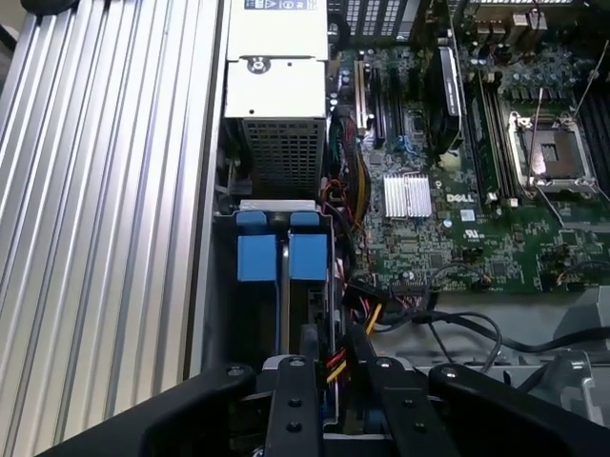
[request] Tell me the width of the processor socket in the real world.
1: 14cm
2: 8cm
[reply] 2
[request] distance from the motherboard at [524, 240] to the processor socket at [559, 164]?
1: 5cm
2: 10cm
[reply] 2
